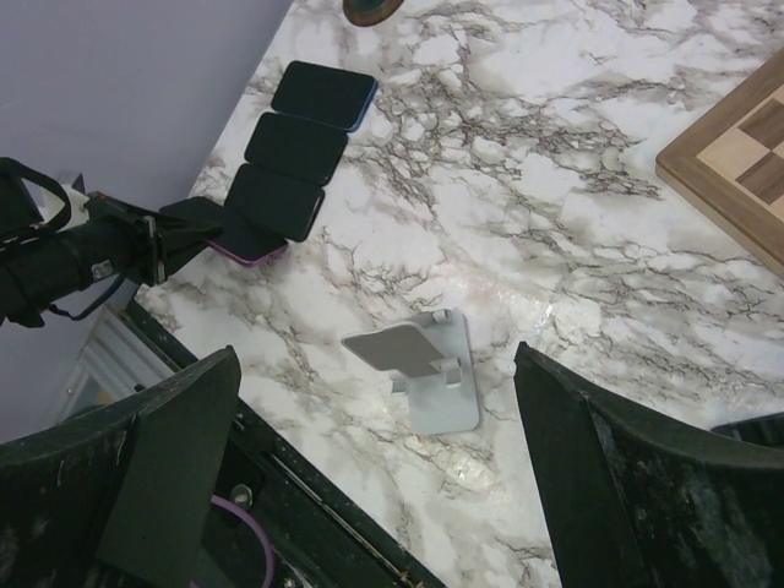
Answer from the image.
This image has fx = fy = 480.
Comparing the small grey folding phone stand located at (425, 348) with the chessboard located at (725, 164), the fingertips are nearer to the small grey folding phone stand.
